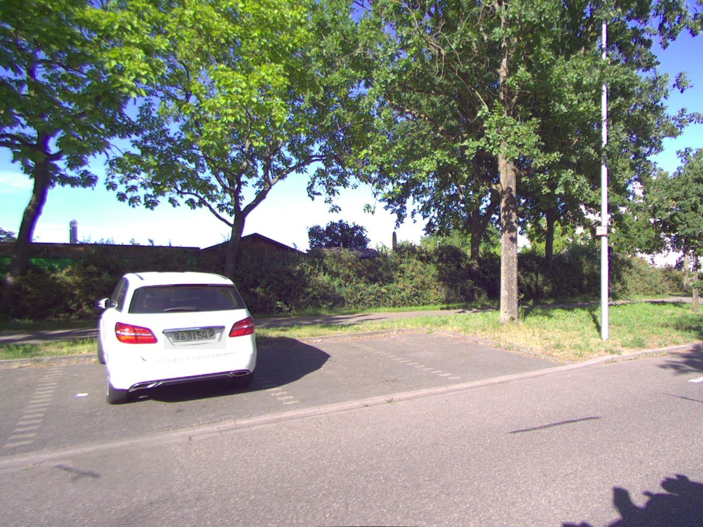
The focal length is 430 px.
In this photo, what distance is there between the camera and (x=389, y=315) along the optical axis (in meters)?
14.0

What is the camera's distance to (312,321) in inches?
460

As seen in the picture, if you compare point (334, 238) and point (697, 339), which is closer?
point (697, 339)

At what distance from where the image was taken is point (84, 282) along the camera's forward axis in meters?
12.5

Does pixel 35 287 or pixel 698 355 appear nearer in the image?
pixel 698 355

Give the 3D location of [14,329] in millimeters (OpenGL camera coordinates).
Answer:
(-7836, -1479, -10517)

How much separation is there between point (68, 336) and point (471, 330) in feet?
28.4

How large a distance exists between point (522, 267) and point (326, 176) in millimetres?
10842

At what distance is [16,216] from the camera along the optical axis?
12700 mm

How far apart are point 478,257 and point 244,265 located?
12.0 metres

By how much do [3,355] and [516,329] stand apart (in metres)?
9.86

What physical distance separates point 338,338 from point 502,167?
18.3 ft

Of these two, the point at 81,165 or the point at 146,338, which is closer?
the point at 146,338

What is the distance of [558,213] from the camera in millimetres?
23608

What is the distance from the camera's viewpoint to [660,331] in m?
10.2

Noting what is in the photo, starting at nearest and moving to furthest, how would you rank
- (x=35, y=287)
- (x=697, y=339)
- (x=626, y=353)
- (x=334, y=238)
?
(x=626, y=353), (x=697, y=339), (x=35, y=287), (x=334, y=238)

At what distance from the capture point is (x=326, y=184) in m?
20.1

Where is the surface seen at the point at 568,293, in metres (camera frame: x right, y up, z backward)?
(11.89, -1.59, -23.05)

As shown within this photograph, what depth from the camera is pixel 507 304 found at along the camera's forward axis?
10.2m

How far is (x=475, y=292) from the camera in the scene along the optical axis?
20.6 meters

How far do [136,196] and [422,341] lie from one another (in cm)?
1345

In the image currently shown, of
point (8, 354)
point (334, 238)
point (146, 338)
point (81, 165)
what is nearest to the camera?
point (146, 338)

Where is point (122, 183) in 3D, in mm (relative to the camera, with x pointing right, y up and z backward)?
(-8638, 2910, -16898)
